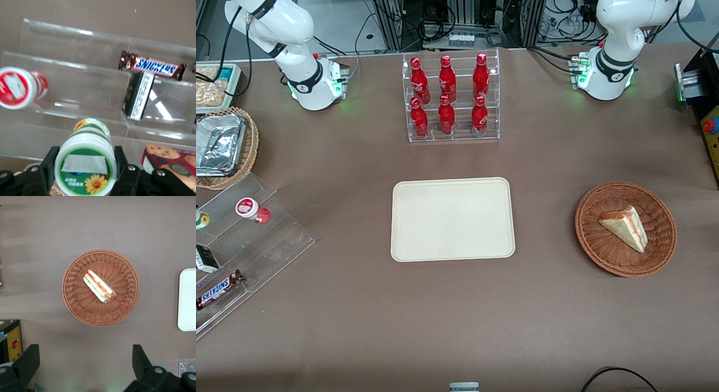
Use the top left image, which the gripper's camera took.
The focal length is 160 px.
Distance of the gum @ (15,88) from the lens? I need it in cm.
About 20.4 cm.
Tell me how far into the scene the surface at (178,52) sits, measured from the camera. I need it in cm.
About 37.7 cm.
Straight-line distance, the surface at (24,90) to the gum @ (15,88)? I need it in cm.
About 1.1 cm.
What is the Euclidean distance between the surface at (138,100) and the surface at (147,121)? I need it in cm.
About 12.8 cm.
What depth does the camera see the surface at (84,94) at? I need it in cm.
About 36.8 cm.
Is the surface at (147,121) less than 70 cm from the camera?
Yes.
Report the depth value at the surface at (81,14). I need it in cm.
About 35.9 cm.
